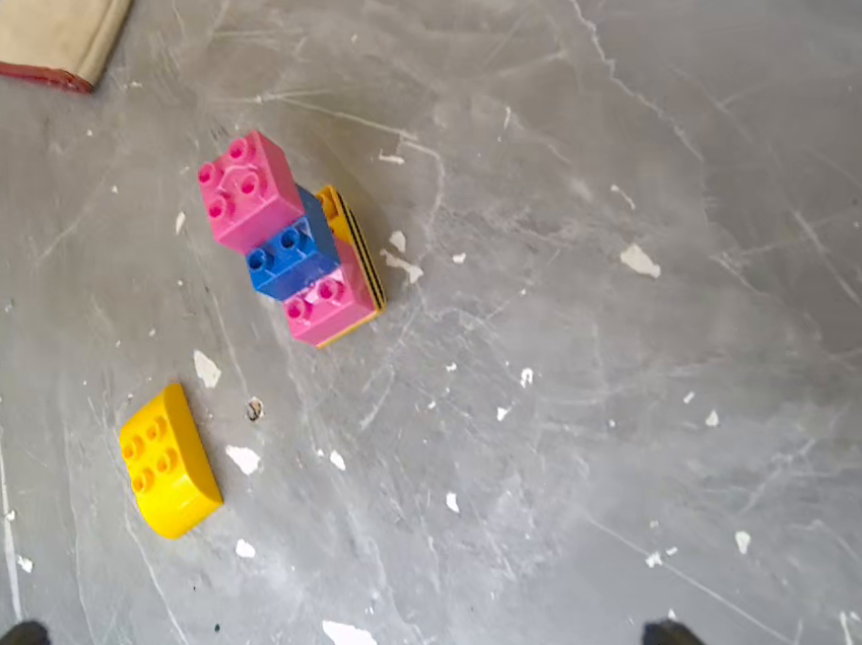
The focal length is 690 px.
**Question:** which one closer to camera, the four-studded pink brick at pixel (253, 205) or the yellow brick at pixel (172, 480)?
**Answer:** four-studded pink brick

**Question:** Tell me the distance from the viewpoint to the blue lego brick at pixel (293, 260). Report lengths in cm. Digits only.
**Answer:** 27.4

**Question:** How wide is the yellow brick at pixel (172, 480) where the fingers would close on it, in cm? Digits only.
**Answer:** 3.8

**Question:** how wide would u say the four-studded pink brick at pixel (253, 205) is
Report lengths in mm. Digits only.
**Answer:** 38

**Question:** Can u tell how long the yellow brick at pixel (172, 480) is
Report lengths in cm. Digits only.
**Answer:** 6.0

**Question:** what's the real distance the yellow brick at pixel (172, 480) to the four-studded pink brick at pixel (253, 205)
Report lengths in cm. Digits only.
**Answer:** 13.7

